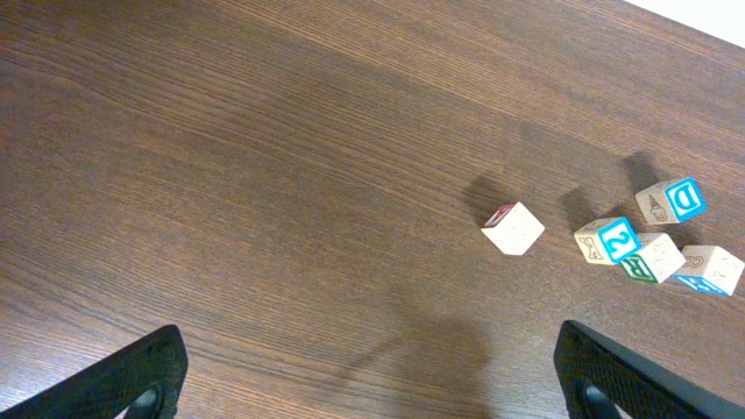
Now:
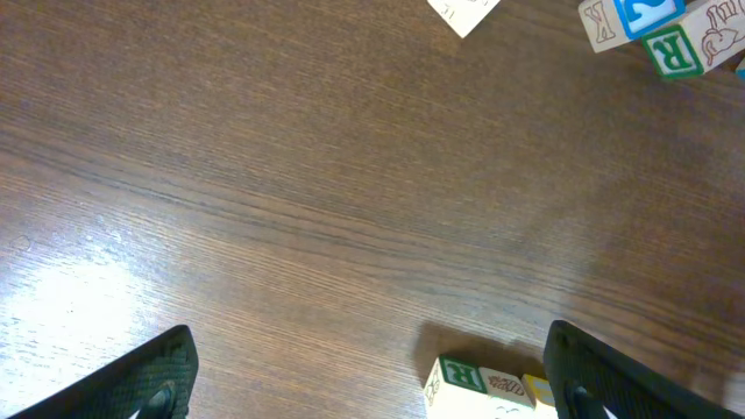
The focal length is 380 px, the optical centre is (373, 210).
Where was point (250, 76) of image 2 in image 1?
[357, 277]
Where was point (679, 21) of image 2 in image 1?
[638, 252]
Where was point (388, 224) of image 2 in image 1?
[456, 389]
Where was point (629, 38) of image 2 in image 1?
[612, 262]
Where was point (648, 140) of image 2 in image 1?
[629, 319]
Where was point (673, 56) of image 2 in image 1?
[637, 269]
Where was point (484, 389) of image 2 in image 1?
out of view
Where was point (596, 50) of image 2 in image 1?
[588, 261]
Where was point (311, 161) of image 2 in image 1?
[399, 340]
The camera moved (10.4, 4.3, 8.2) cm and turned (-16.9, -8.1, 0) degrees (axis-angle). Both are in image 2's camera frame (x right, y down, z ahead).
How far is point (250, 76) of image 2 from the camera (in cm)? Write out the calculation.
Same point in image 1: (357, 277)
Lens distortion: small
Without the rotation = (357, 277) rotated by (16.9, 8.1, 0) degrees = (411, 164)
Disparity in x = 411 − 250 = 161 px
Pixels from centre = 411 − 373 = 38 px
Depth = (focal length × move right − pixels from centre × move ahead) ÷ disparity = (380 × 10.4 − 38 × 8.2) ÷ 161 = (3952 − 311.6) ÷ 161 = 3640.4 ÷ 161 = 22.6 cm
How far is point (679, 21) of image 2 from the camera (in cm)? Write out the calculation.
Same point in image 1: (638, 252)
Lens distortion: small
Without the rotation = (638, 252) rotated by (16.9, 8.1, 0) degrees = (731, 137)
Disparity in y = 137 − 21 = 116 px
Pixels from centre = 137 − 210 = -73 px
Depth = (focal length × move down − pixels from centre × move ahead) ÷ disparity = (380 × 4.3 − (-73) × 8.2) ÷ 116 = (1634 − (-598.6)) ÷ 116 = 2232.6 ÷ 116 = 19.2 cm
